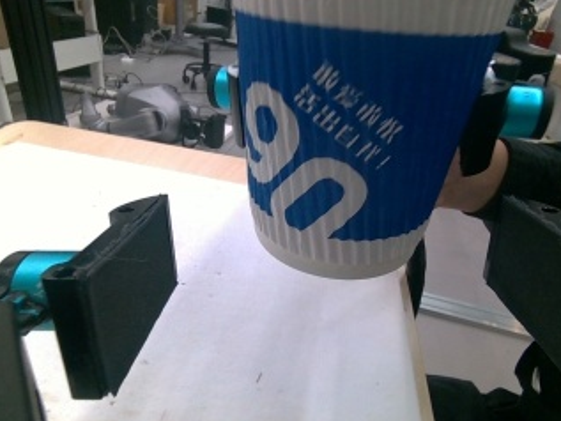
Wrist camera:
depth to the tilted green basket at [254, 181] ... No tilted green basket visible
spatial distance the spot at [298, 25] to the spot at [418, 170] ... 42 mm
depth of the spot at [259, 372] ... 271 mm
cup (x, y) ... [363, 131]
